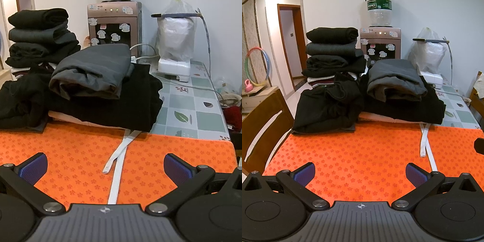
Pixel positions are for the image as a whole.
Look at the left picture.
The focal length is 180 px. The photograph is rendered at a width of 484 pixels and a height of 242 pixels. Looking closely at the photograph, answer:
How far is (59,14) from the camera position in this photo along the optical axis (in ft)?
1.78

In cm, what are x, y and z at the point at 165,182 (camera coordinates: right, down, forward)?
(10.0, 13.9, 38.3)

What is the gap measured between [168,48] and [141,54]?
11.63 inches

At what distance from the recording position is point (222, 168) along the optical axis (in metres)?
0.40

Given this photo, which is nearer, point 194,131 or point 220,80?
point 194,131

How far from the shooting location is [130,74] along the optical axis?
1.749 feet

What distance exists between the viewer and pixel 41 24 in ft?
1.61

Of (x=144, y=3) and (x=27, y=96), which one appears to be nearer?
(x=27, y=96)

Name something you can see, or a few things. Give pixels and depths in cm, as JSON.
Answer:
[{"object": "white strap", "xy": [117, 167], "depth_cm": 42.3}]

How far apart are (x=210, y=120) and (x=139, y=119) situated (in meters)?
0.27

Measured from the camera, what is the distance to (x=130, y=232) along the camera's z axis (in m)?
0.05

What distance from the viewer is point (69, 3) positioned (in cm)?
101.9

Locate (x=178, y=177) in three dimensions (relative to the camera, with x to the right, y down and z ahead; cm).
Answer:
(3.8, 3.7, 10.9)

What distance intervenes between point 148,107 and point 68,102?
21.3 centimetres

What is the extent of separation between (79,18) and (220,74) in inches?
40.73

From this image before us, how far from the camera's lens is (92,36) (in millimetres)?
916

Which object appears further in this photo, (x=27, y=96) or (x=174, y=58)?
(x=174, y=58)

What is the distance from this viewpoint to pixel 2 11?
1.84 meters
